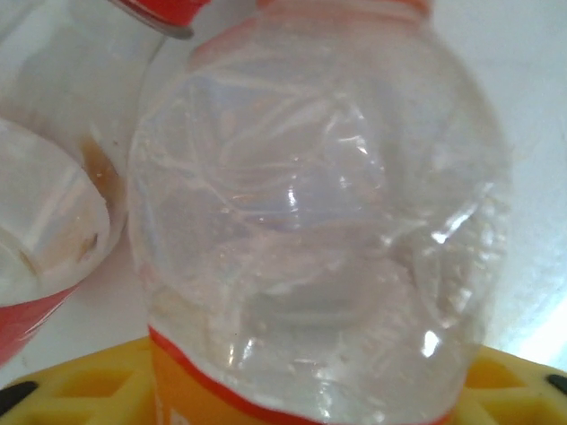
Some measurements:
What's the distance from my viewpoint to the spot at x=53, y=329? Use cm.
13.6 centimeters.
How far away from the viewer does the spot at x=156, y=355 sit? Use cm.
7.2 centimeters.
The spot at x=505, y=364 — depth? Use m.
0.068 meters.
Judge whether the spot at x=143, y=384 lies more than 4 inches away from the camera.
No.
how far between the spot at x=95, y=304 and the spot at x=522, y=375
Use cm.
12.7 centimeters.
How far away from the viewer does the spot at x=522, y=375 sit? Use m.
0.064 meters.
